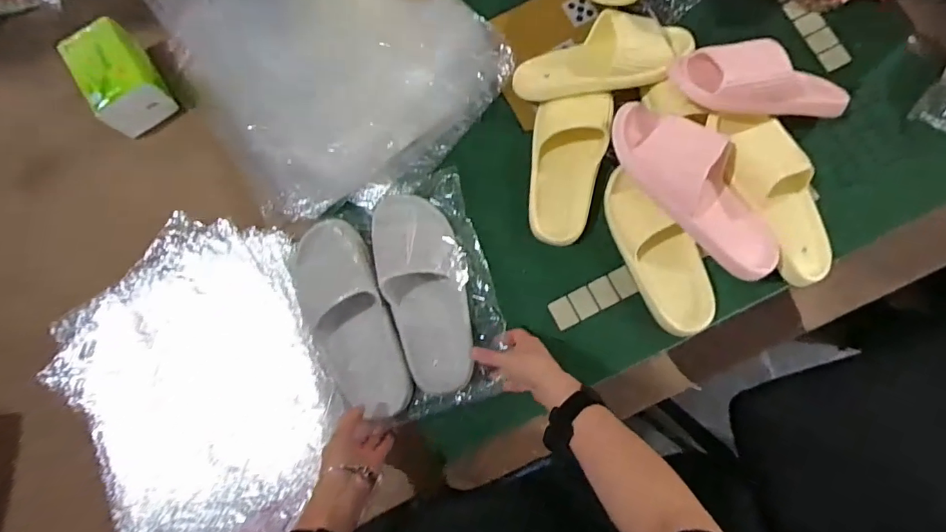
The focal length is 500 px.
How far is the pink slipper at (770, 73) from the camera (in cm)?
63.2
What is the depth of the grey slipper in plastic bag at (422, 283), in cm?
66.3
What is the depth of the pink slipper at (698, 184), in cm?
61.3
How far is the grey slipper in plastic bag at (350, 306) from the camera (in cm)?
66.2
